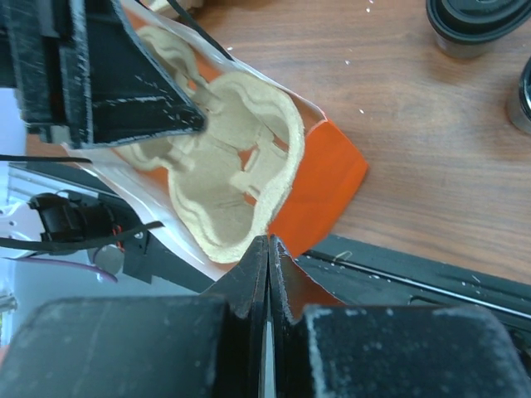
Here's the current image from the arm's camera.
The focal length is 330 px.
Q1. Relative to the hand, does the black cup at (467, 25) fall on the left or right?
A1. right

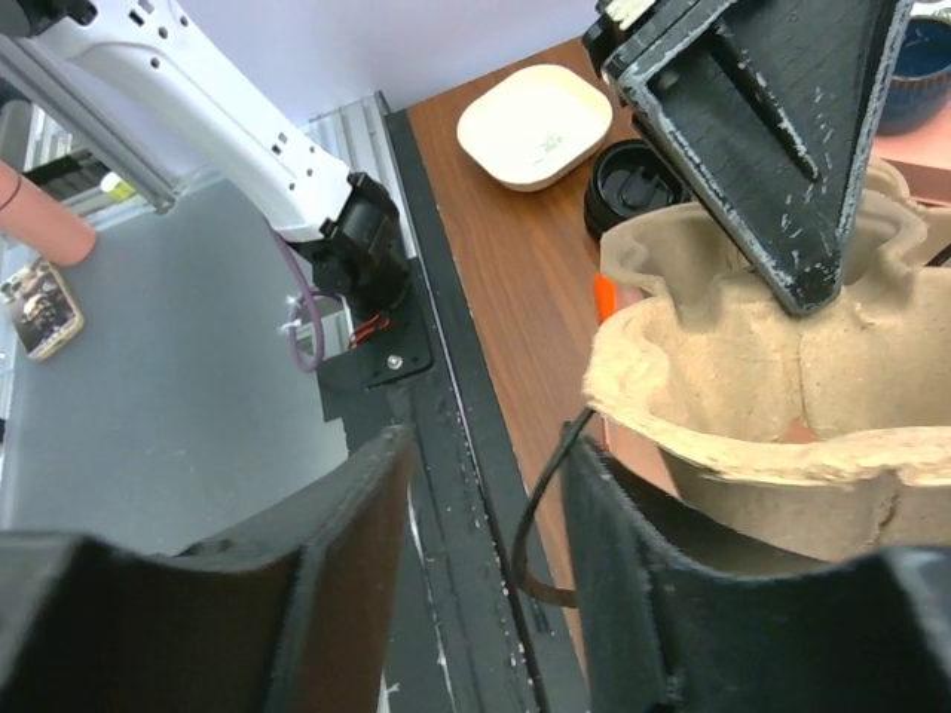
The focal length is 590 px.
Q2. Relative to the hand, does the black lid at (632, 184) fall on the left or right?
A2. right

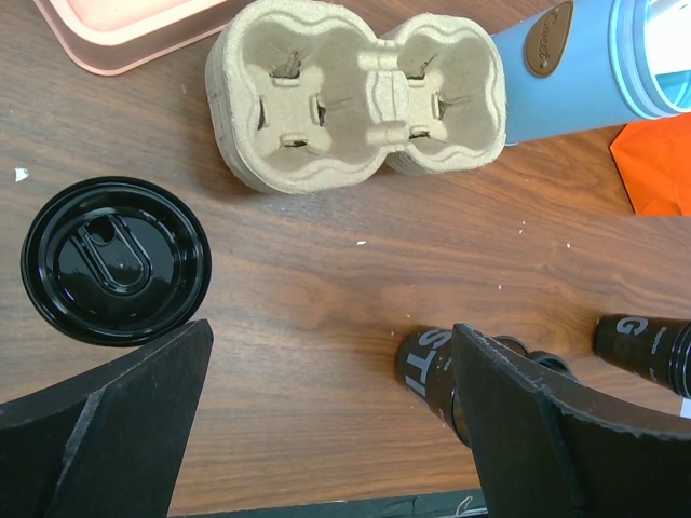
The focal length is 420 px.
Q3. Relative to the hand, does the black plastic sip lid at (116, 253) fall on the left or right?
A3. left

